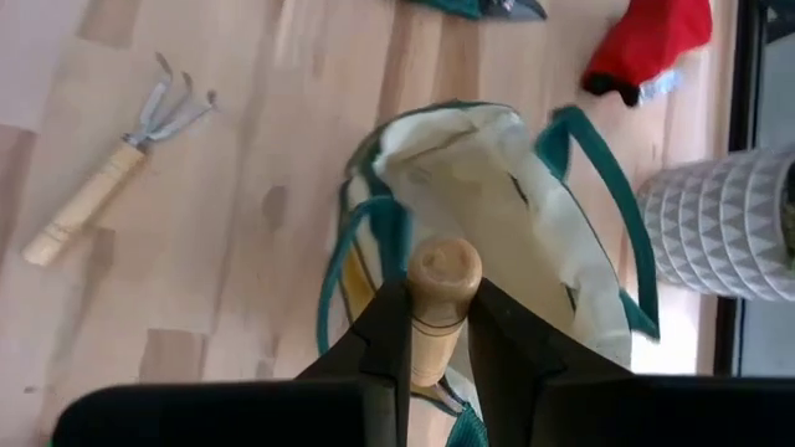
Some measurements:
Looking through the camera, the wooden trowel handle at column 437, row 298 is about 0.09m away.
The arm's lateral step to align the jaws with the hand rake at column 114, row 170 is 0.20m left.
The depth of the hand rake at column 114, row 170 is 0.26m.
